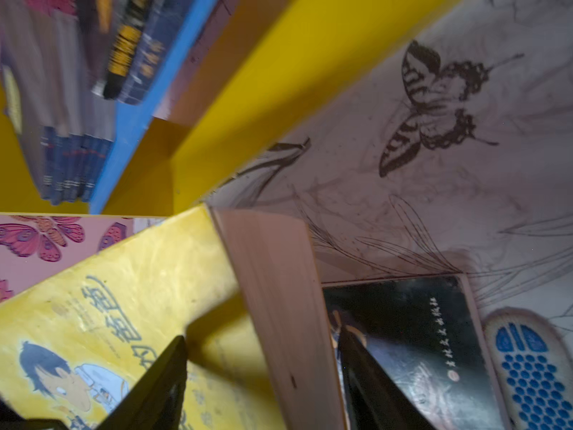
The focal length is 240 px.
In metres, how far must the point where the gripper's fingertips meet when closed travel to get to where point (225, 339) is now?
0.018

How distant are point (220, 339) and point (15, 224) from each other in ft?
2.603

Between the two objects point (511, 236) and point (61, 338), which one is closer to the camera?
point (61, 338)

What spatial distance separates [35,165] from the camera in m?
0.281

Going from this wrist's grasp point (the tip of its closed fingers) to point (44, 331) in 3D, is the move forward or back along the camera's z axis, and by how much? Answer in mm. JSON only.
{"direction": "forward", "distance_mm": 20}

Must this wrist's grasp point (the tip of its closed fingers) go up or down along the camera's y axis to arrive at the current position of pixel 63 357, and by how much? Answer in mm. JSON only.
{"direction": "down", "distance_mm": 23}

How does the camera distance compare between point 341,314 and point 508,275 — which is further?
point 341,314

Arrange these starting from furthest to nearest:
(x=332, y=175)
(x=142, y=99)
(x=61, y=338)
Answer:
(x=332, y=175) > (x=142, y=99) > (x=61, y=338)

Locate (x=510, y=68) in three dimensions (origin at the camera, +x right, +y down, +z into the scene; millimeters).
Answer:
(126, -78, 149)

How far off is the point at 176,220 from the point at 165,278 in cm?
2.3

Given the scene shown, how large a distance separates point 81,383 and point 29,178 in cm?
33.4

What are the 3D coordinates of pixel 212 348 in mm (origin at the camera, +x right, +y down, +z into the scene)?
(-27, 45, 86)

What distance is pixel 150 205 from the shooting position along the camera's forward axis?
41.6 centimetres

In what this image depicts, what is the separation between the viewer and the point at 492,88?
154 millimetres

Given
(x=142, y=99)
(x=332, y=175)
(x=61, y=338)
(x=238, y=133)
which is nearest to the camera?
(x=61, y=338)

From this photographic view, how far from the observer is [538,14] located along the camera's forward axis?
14.2 centimetres

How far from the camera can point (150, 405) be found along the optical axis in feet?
0.204

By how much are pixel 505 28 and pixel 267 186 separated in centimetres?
21.1

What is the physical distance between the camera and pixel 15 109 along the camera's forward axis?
27.1 centimetres

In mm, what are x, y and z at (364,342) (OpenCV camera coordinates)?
(55, 87, 185)

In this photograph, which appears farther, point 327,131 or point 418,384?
point 327,131

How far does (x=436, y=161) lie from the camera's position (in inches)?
6.78

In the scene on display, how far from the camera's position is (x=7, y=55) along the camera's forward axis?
215 millimetres

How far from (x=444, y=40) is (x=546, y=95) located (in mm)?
66

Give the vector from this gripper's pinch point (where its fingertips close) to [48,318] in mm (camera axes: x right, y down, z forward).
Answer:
(-107, 0, 15)

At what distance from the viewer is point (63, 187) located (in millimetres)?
285

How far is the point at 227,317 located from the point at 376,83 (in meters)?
0.199
